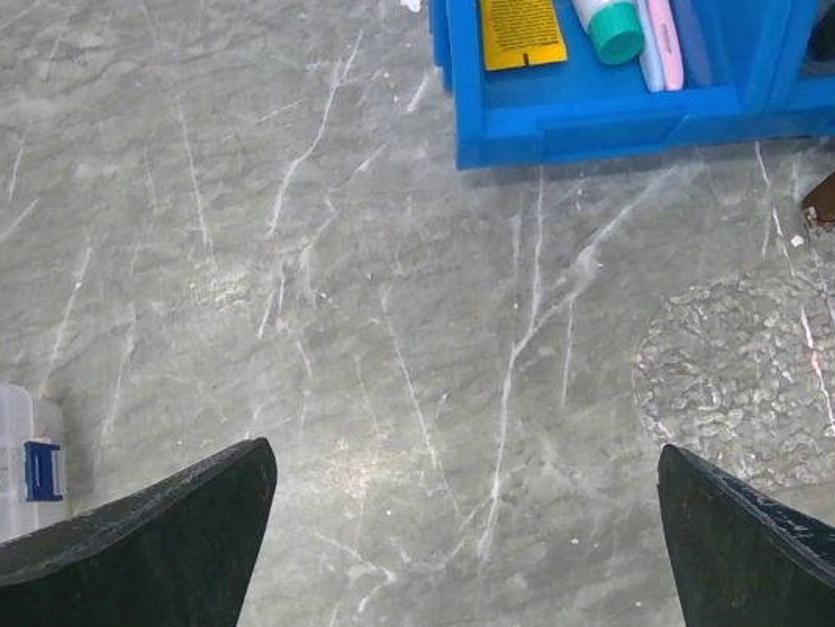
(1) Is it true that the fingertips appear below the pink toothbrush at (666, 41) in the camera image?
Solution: Yes.
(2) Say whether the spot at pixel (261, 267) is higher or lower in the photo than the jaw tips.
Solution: Higher.
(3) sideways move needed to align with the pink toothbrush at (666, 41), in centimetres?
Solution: 10.1 cm right.
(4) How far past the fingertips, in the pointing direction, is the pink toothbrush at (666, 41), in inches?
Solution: 11.9 in.
